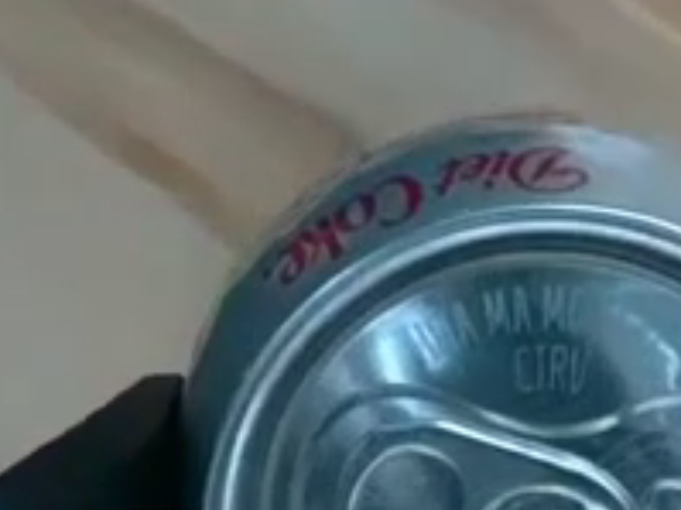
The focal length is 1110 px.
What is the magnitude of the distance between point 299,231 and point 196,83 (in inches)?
4.83

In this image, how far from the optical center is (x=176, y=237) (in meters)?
0.214

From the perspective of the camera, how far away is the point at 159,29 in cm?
20.8

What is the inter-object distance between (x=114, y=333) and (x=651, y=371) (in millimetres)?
149

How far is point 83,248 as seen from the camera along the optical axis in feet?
0.709

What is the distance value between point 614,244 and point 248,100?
134mm

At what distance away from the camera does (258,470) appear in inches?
3.46

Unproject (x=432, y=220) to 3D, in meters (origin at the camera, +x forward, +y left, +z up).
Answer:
(0.085, -0.007, 0.003)

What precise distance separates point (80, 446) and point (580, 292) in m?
0.041

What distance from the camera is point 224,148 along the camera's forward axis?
210mm

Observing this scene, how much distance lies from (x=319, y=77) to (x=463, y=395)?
0.423 ft

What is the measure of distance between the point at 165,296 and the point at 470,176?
0.446ft

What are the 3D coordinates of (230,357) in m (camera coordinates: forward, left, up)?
(0.090, 0.009, -0.008)

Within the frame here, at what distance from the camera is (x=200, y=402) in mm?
93

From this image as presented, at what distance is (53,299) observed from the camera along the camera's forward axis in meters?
0.218

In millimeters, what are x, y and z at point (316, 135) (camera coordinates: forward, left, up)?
(208, 4, 22)

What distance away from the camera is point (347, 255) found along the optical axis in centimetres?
8.6

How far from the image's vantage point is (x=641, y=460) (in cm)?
8.5
